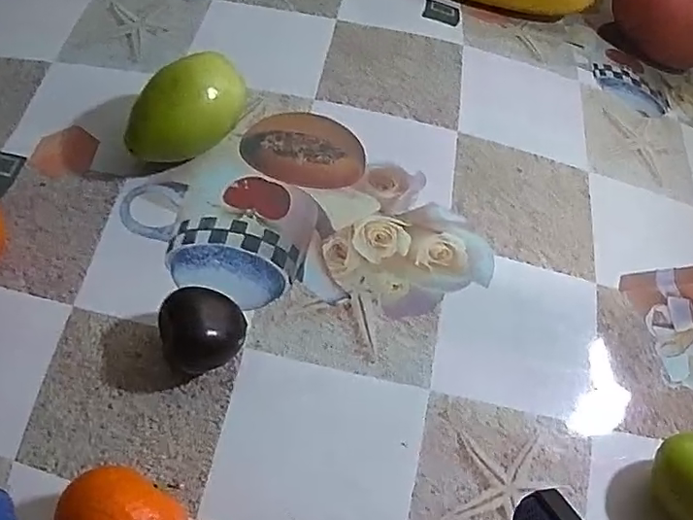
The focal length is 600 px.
Question: Which side of the dark fruit at pixel column 203, row 330 do I nudge, left or right, so it ends up closer to the middle of the image?
Answer: Left.

Question: Does a band rising from the image's bottom edge touch the green fruit at pixel column 186, row 107 before it touches the dark fruit at pixel column 203, row 330?
Answer: No.

